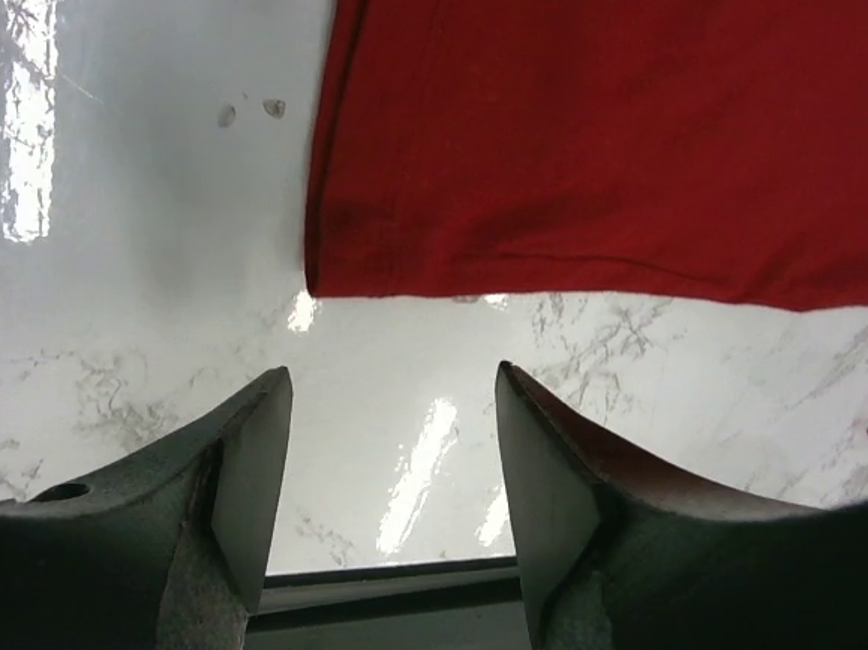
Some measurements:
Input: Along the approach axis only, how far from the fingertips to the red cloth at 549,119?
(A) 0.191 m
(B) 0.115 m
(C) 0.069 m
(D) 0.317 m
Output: C
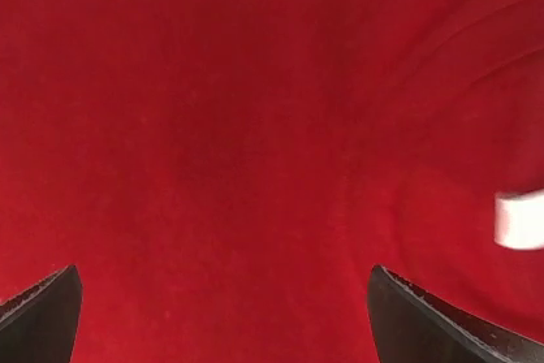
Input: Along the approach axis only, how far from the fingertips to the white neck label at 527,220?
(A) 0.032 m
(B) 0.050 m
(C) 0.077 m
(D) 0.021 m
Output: B
